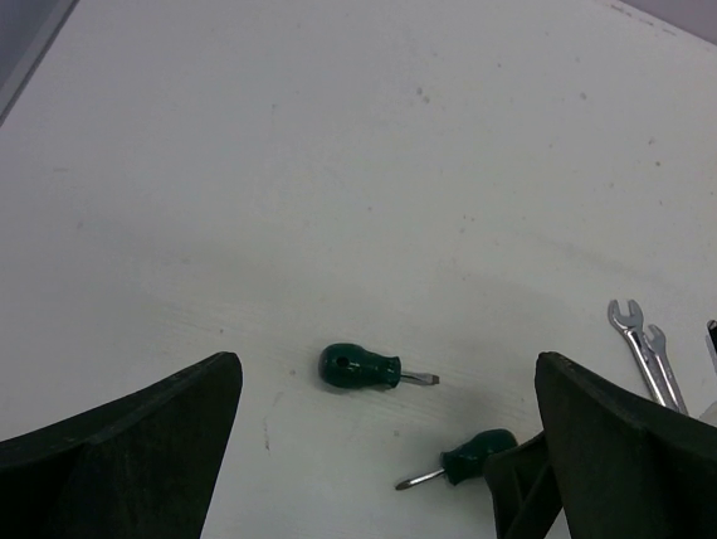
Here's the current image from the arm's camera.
left or right to line up w/ the green screwdriver at column 462, row 465?
Relative to my fingers, the green screwdriver at column 462, row 465 is on my right.
how far in front of the tool tip is the green screwdriver at column 462, row 465, along the approach
For the fingertips to be even with the green screwdriver at column 462, row 465, the arm must advance 57 mm.
Is 850 mm more than the distance from the fingertips to the silver wrench at column 627, row 324?
yes
